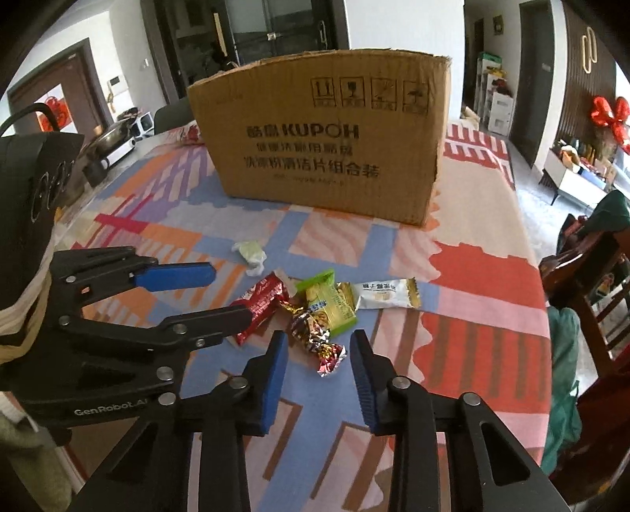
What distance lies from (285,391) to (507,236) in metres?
0.240

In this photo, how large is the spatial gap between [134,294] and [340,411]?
0.224 m

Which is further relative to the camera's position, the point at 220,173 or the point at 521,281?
the point at 220,173

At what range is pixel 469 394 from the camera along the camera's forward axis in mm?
65

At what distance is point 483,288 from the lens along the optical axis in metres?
0.159

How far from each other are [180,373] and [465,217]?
10.18 inches

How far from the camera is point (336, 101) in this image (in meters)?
0.139

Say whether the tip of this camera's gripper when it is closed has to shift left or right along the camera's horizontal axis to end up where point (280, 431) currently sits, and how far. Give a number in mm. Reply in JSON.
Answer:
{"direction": "left", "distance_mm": 24}

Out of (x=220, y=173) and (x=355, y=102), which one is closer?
(x=355, y=102)

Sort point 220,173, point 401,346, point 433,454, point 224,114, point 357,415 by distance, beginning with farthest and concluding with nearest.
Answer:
point 220,173 > point 224,114 > point 401,346 > point 357,415 > point 433,454

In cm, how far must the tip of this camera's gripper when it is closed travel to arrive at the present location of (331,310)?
2.8

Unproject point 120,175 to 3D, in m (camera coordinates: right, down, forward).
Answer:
(-0.598, -0.287, 0.506)

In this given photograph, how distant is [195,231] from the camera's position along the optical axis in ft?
0.802

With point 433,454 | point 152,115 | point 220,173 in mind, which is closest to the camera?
point 433,454

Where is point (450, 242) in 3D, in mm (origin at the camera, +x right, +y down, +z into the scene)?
(116, -25, 191)

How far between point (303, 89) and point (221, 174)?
14.7 centimetres

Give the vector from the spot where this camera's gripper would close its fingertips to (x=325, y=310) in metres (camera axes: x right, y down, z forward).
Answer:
(0.003, -0.011, 0.024)

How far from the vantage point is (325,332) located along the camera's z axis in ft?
0.465

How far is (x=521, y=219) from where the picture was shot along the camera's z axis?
200 millimetres

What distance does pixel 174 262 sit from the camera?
0.219m

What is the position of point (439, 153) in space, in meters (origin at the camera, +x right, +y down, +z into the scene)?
(0.088, -0.085, 0.146)

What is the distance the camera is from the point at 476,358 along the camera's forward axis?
5.03 inches

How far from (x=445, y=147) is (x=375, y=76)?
0.270 meters

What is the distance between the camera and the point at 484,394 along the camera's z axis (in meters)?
0.112

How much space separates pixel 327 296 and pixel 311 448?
0.096 metres

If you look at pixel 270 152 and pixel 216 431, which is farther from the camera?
pixel 270 152

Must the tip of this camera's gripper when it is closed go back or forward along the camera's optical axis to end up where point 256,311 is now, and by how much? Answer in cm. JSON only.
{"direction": "forward", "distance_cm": 2.6}
